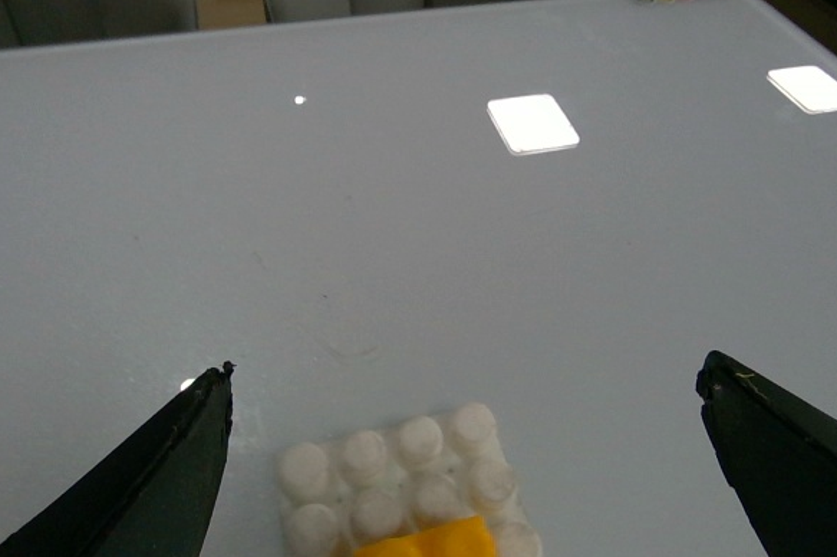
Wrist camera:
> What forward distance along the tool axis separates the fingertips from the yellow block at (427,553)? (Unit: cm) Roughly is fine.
7
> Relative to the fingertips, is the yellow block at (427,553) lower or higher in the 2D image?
lower
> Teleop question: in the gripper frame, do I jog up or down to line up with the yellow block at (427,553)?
down
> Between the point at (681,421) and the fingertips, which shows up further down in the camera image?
the point at (681,421)
